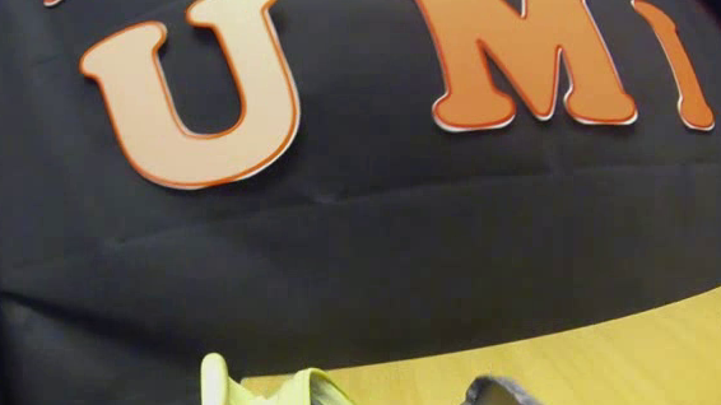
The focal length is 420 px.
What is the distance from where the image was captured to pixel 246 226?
0.592 meters

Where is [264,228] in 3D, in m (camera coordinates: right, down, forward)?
(-0.143, 0.044, 0.596)

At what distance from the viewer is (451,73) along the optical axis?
0.569 m

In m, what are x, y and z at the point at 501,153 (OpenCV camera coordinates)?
(0.226, -0.095, 0.616)

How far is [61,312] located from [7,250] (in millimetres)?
179

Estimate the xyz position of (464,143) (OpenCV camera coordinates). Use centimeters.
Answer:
(16.1, -10.5, 60.2)

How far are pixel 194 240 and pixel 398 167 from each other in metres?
0.334

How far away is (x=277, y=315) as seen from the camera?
627 millimetres

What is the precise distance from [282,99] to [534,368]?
24.18 inches

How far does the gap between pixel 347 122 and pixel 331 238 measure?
0.195 metres

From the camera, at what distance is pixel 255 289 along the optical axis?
2.016 ft

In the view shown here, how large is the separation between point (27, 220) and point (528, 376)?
916 mm

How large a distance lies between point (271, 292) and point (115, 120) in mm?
398

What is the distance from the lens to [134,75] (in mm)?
529

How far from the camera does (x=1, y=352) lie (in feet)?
1.586

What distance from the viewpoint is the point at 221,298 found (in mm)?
609

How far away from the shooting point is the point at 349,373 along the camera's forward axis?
26.47 inches

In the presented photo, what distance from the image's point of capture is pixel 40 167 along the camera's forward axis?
1.746ft
